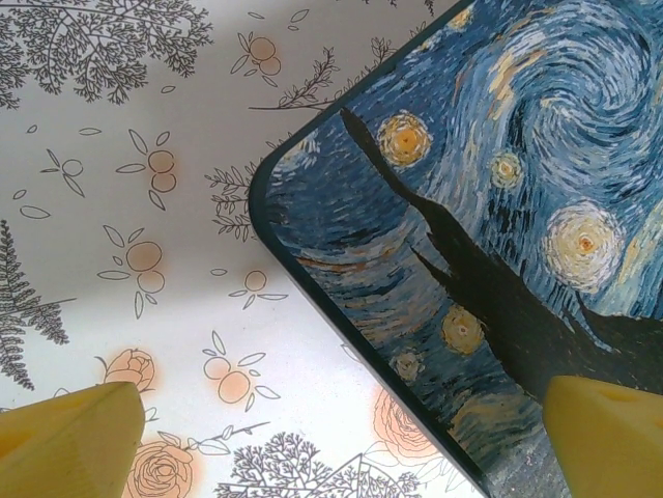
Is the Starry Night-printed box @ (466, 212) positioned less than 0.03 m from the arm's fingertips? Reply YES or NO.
NO
